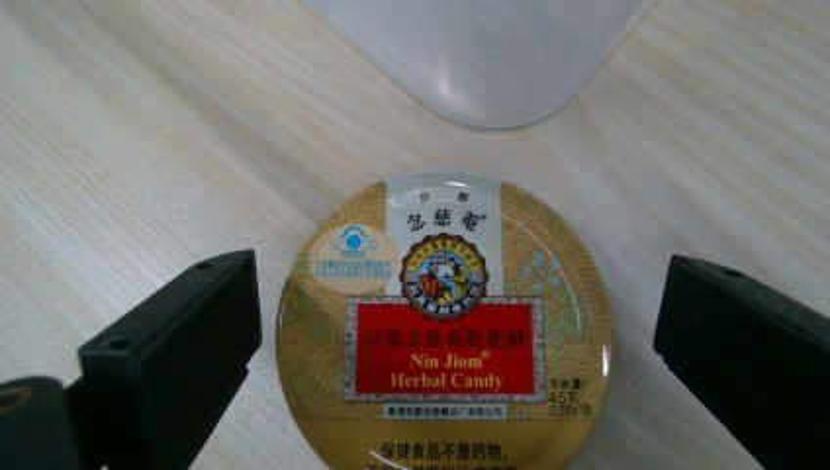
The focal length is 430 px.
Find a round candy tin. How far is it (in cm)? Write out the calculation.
Position in the image: (445, 331)
Opposite edges: (278, 321), (611, 321)
Size in pixels = 611 - 278 = 333 px
True size ≈ 6.9 cm
Depth = focal length × true size / size in pixels = 430 × 6.9 / 333 = 8.9 cm
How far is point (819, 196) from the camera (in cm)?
11.5
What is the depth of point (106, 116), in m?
0.122
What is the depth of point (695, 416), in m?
0.106
